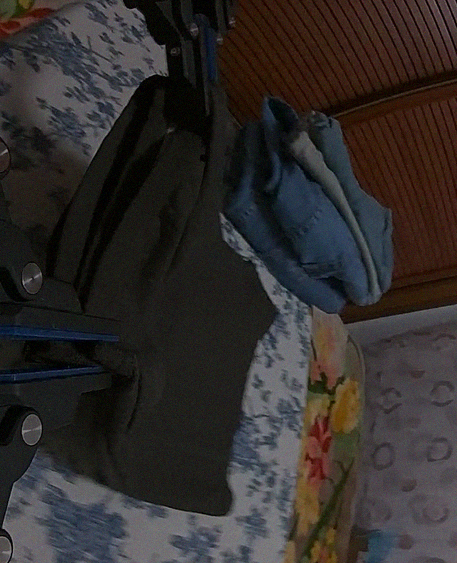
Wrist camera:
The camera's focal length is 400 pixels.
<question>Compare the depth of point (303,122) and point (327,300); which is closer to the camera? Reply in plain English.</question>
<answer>That's point (303,122).</answer>
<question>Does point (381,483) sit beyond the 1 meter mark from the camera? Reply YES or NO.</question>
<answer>YES</answer>
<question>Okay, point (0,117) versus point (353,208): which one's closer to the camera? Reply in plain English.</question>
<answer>Point (0,117) is in front.</answer>
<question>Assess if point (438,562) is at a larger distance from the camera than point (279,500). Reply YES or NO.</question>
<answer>YES</answer>
